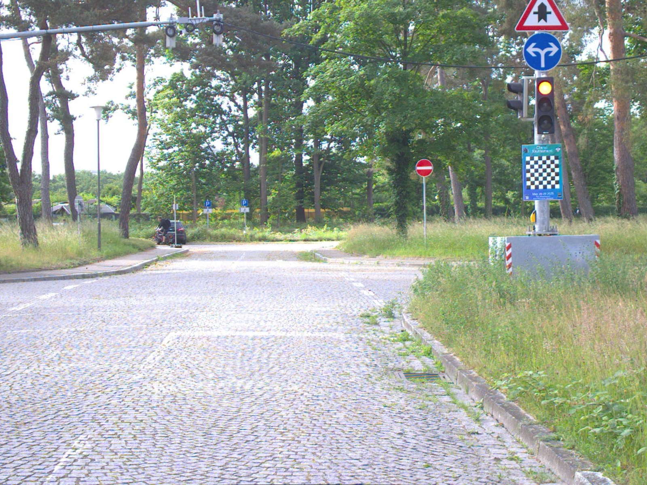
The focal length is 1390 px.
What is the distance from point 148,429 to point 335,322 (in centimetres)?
1010

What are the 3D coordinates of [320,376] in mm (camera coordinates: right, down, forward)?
(-27, 1268, 13149)

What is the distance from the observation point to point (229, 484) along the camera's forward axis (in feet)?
26.0

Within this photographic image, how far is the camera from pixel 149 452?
887cm

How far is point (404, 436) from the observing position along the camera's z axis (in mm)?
9818

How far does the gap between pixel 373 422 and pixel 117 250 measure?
39.5 meters

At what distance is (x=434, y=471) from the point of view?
855cm

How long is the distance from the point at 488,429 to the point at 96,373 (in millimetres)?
4281

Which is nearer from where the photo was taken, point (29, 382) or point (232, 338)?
point (29, 382)

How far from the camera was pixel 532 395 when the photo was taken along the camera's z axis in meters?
11.0

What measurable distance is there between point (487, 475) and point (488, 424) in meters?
2.29

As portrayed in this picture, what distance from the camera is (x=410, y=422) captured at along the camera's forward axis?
1054 cm

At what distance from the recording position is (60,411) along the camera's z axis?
10.6m

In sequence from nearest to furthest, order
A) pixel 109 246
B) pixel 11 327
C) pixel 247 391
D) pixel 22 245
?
pixel 247 391 → pixel 11 327 → pixel 22 245 → pixel 109 246

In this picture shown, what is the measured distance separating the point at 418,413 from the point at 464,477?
8.55ft

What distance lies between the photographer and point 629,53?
44465 millimetres

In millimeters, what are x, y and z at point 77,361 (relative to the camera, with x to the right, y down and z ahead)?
(-2572, 1240, 14488)

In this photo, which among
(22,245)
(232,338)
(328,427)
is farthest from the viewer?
(22,245)

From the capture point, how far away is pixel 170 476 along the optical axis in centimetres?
809

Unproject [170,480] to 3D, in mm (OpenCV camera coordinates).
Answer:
(-878, 1361, 7969)

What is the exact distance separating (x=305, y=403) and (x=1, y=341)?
7.52 metres

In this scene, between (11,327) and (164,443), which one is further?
(11,327)

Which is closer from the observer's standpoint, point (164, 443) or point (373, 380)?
point (164, 443)
